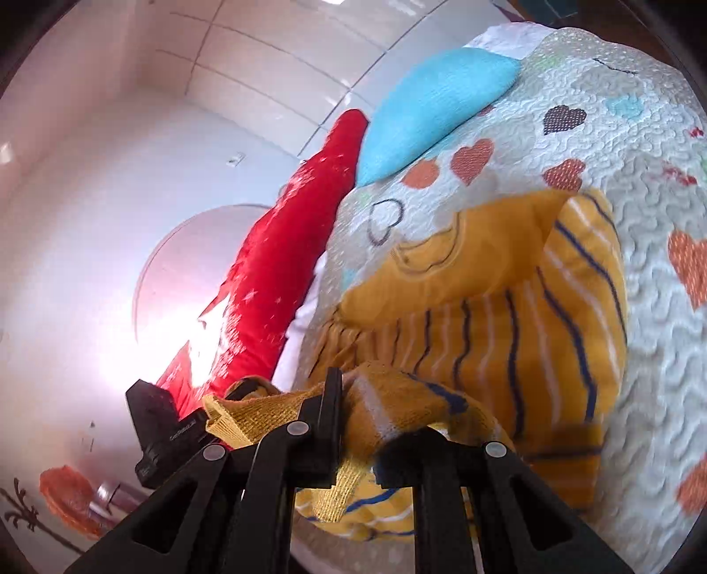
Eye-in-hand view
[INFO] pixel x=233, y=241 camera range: 159 cm
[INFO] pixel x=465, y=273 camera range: 26 cm
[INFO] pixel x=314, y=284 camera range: 73 cm
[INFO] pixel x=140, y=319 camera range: 113 cm
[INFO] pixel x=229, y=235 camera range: 158 cm
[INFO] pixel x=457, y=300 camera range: 26 cm
